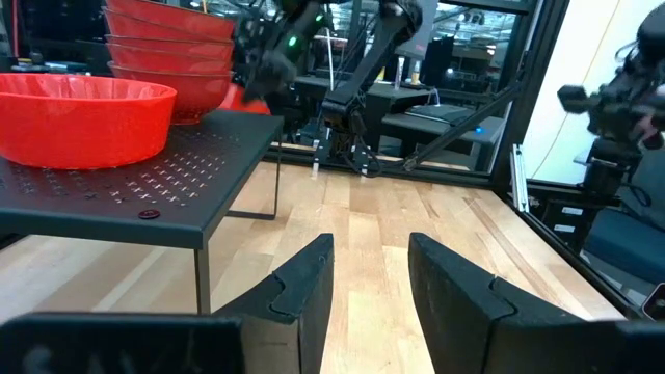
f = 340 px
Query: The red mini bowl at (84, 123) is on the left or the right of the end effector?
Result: left
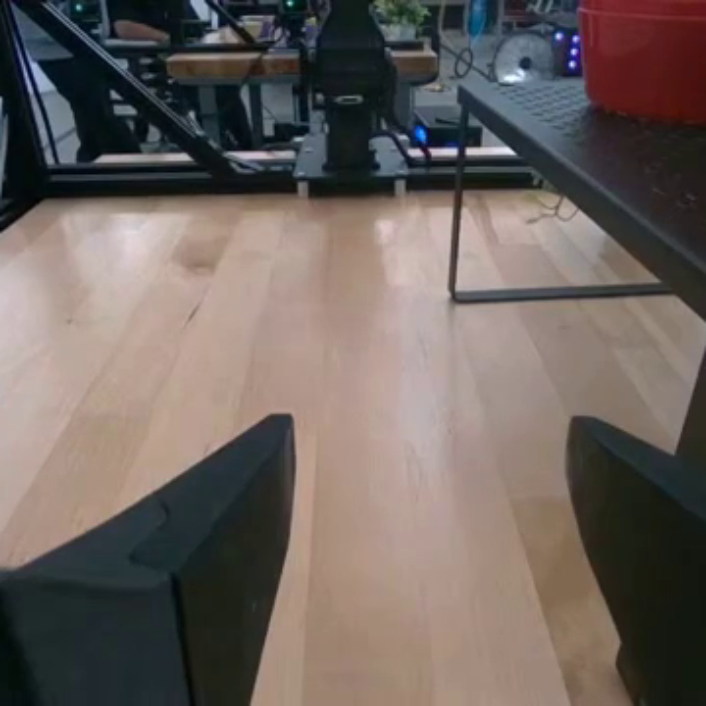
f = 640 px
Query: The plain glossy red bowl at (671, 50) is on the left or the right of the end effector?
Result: right
